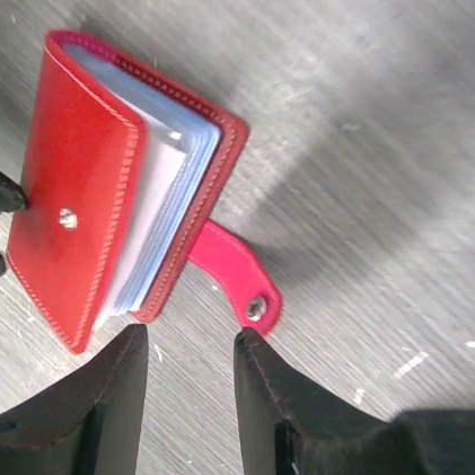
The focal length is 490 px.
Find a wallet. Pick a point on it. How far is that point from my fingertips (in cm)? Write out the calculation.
Where the fingertips would meet: at (187, 336), depth: about 14.9 cm
Wallet: at (134, 147), depth: about 14.3 cm
Ahead = object depth - fingertip depth = 14.3 - 14.9 = -0.6 cm
Right of the fingertips: about -1.5 cm
Down from the fingertips: about -5.6 cm
Total distance = sqrt(ahead^2 + right^2 + down^2) = sqrt((-0.6)^2 + (-1.5)^2 + (-5.6)^2) = 5.8 cm
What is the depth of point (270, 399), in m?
0.09
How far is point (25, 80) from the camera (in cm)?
20.3
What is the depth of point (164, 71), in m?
0.18
